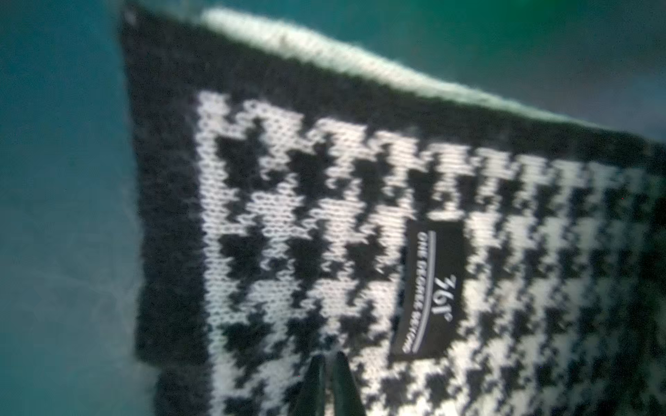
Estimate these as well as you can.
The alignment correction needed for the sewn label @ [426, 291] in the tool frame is 1.7 inches to the right and 0.6 inches up.
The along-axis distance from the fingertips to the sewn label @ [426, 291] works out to 0.6 inches.
